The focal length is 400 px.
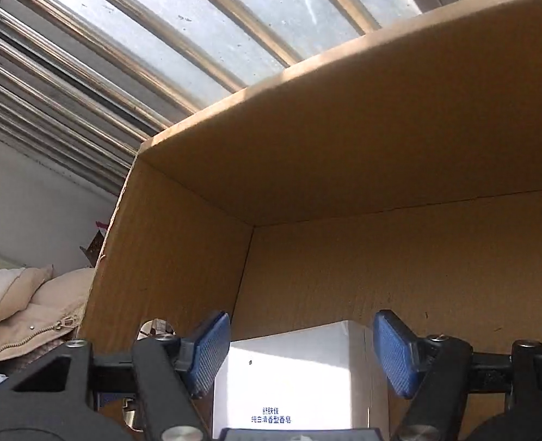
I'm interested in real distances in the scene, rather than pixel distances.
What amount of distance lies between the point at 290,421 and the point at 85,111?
0.774 meters

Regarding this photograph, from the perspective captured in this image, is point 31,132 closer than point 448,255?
No

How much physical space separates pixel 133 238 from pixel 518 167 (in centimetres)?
22.5

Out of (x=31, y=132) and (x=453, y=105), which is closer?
(x=453, y=105)

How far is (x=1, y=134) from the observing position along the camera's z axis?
3.731 ft

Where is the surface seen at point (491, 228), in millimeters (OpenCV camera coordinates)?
(113, 4, 186)

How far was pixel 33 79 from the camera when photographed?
2.303 feet

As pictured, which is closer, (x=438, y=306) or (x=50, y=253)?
(x=438, y=306)

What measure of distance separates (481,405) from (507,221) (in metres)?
0.094

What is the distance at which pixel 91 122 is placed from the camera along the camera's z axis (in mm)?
796

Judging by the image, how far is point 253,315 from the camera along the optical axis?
28.1 centimetres

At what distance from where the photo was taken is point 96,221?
140.9 centimetres

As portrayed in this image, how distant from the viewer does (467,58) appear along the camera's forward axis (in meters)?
0.129

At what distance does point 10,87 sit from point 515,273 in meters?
0.991

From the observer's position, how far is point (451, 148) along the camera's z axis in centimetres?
17.3

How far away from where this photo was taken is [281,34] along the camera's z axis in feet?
1.335

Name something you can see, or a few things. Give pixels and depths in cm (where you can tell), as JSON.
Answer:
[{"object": "cardboard box", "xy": [468, 133], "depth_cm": 16.1}, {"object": "soap box", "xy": [299, 385]}]

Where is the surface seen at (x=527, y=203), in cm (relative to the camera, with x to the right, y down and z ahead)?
(13.0, -0.9, 17.6)
